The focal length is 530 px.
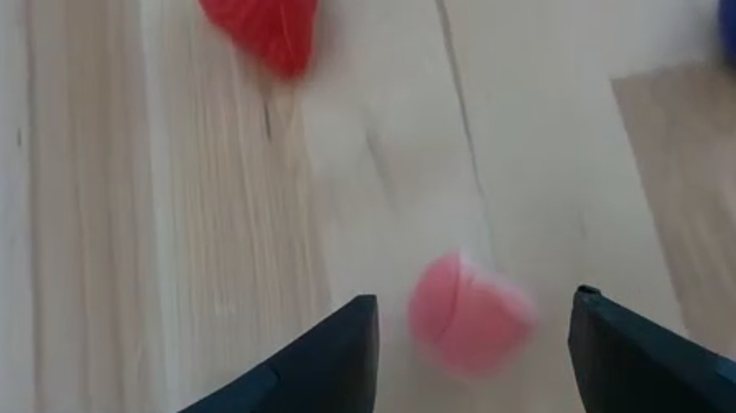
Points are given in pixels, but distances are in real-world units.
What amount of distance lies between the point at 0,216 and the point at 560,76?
6.22 inches

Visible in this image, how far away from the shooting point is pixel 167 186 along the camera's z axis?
0.495 feet

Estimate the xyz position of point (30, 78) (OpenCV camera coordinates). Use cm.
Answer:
(-9.7, -3.7, 16.6)

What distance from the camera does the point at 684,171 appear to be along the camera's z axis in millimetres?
133

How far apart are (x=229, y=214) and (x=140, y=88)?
4.8cm

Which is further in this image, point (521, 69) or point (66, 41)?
point (66, 41)

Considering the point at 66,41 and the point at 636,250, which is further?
the point at 66,41

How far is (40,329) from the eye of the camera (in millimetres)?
144

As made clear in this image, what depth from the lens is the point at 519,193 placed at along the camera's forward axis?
13.8cm

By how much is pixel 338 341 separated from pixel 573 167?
8.7cm

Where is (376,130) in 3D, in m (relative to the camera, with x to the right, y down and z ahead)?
(0.003, -0.021, 0.148)

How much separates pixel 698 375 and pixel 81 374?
0.453 ft

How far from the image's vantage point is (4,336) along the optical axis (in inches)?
5.69

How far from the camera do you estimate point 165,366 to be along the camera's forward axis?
0.137 meters

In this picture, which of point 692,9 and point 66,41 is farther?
point 66,41

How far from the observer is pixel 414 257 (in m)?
0.137

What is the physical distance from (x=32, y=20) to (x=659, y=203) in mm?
189

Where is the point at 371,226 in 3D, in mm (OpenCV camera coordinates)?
(1, 5, 140)

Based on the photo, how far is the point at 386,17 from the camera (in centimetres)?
15.7

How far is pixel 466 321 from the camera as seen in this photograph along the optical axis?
0.108m

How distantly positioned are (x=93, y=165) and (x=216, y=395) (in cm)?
11.0
